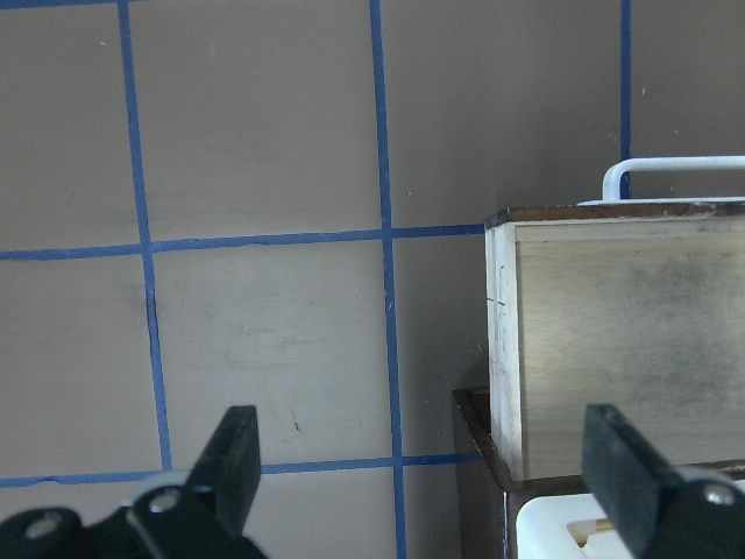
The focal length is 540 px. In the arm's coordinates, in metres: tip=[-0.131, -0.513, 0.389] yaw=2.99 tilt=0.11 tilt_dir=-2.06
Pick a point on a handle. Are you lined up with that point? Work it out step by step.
Handle: pixel (712, 162)
Going straight down, the gripper lands at: (388, 279)
Error right in the picture ≈ 0.233 m
Error up in the picture ≈ 0.094 m
Picture right, in the arm's axes = (cos(yaw), sin(yaw)) = (cos(2.99), sin(2.99)) = (-0.989, 0.151)
Picture up, in the arm's axes = (-sin(yaw), cos(yaw)) = (-0.151, -0.989)
Move = error right × picture right + error up × picture up = 0.233 × (-0.989, 0.151) + 0.094 × (-0.151, -0.989) = (-0.245, -0.058) m
Goal = tip + move = (-0.131, -0.513) + (-0.245, -0.058) = (-0.376, -0.571) m
Distance to move = √((-0.245)² + (-0.058)²) = 0.252 m
Lined up (within 0.02 m)? 0.252 ≥ 0.02, so no
